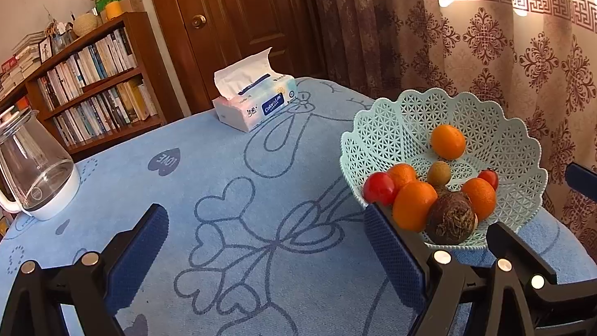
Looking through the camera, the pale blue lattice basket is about 27 cm away.
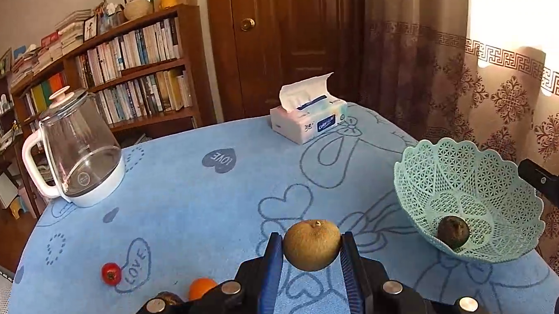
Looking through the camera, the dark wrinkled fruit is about 26 cm away.
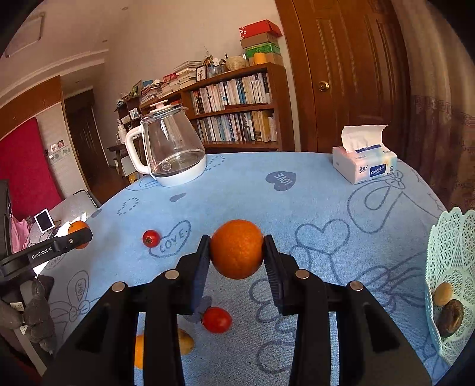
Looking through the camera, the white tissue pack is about 28 cm away.
